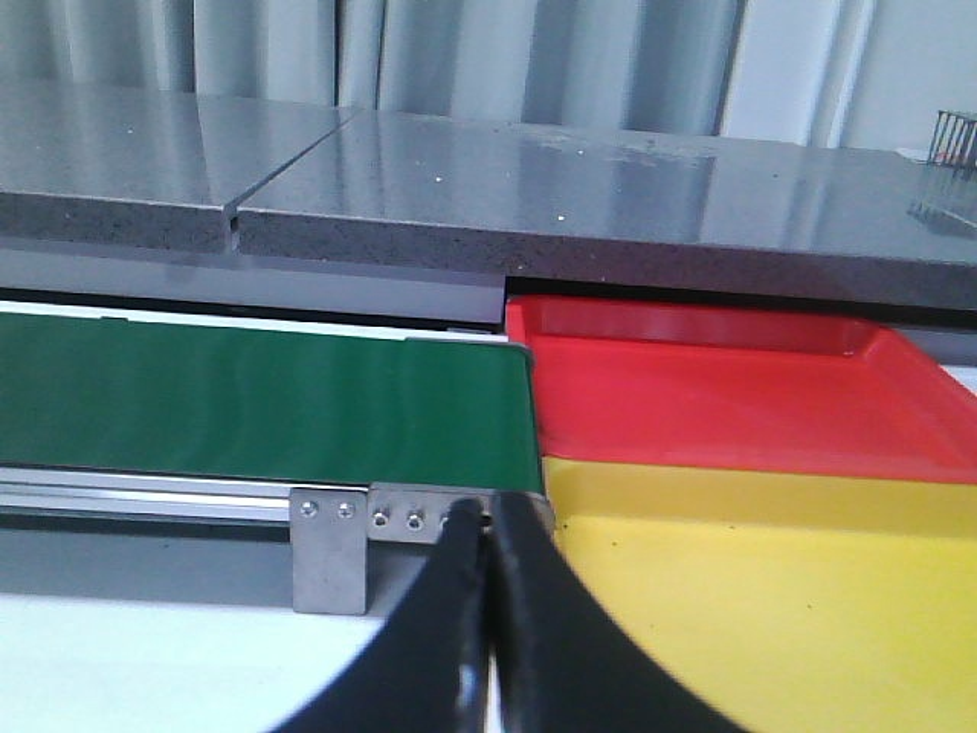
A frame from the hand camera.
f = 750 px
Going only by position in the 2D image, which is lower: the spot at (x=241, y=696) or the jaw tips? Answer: the spot at (x=241, y=696)
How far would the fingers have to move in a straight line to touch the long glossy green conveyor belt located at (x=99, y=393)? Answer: 12.7 inches
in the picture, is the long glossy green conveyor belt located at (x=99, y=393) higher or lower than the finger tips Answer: higher
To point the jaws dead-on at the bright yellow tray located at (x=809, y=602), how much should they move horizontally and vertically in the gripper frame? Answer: 6.1 inches to the right, then 6.9 inches down
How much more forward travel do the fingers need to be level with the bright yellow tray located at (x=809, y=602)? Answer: 8.2 inches
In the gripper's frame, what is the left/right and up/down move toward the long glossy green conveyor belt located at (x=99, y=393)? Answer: 7.7 inches to the left, then 3.2 inches down
